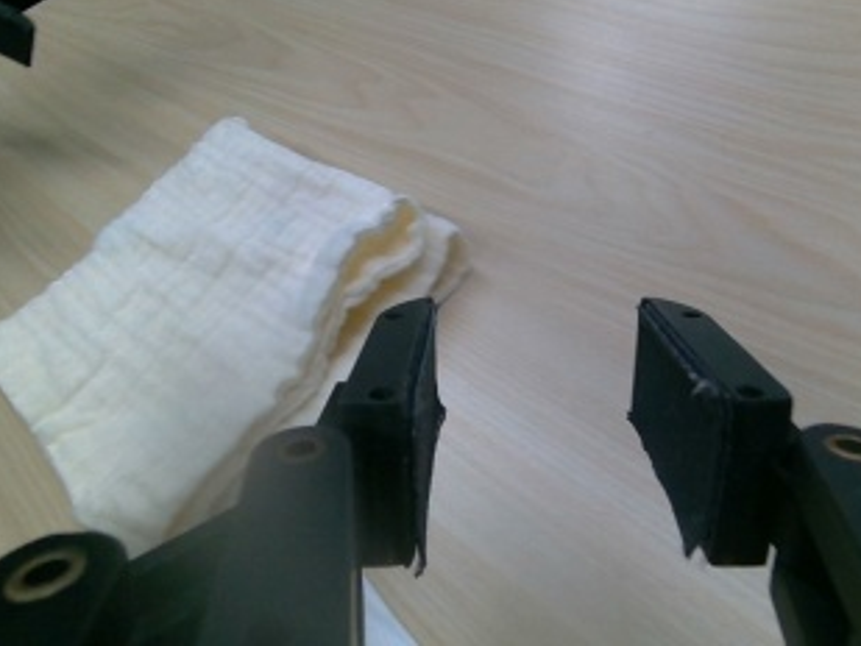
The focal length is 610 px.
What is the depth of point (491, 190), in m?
0.245
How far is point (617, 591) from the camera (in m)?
0.151
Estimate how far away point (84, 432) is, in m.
0.187
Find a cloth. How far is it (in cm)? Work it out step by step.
Pixel: (213, 324)
Endpoints: (55, 466), (369, 182)
Apparent size = √((369 − 55)² + (466 − 182)²) = 423 px
True size ≈ 13.2 cm
Depth = focal length × true size ÷ apparent size = 610 × 13.2 ÷ 423 = 19.0 cm
